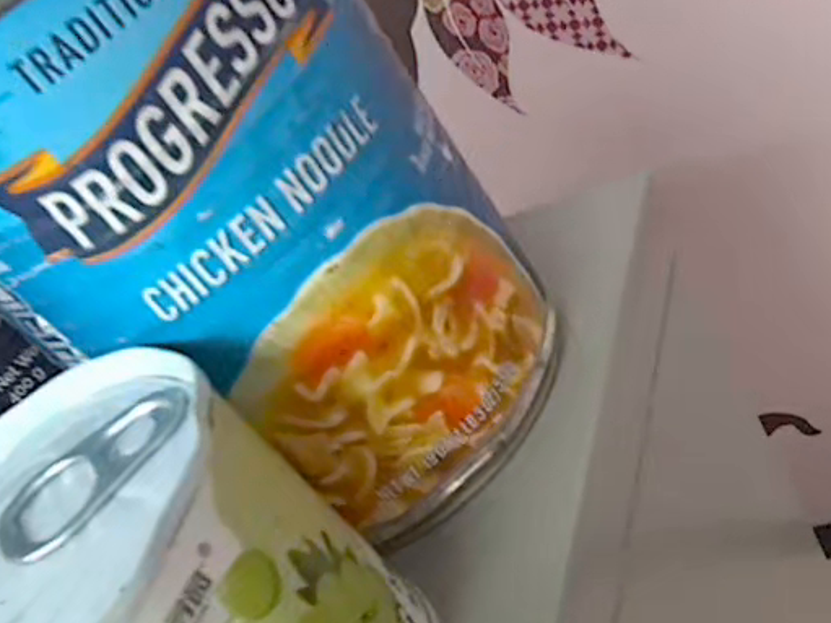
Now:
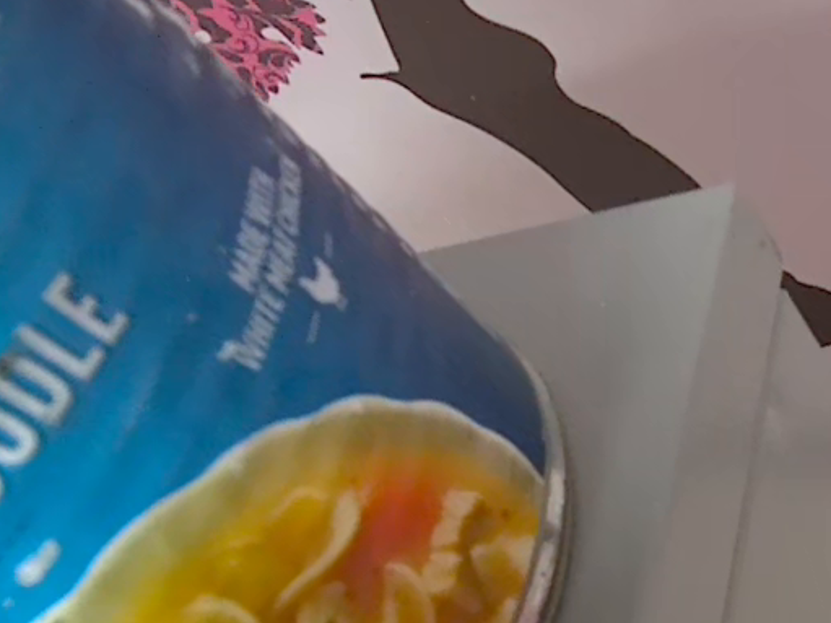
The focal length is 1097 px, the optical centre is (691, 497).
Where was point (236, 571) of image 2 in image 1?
[410, 270]
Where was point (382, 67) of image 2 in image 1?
hidden
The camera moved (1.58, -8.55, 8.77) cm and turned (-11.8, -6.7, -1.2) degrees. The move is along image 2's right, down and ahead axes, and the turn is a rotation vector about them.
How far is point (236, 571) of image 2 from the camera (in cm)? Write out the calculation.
Same point in image 1: (410, 270)
Lens distortion: small, but non-square pixels can throw off triangulation
Depth ≈ 10.1 cm
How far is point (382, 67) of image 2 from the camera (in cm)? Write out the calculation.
Same point in image 1: hidden, so can't triangulate
Depth ≈ 44.4 cm
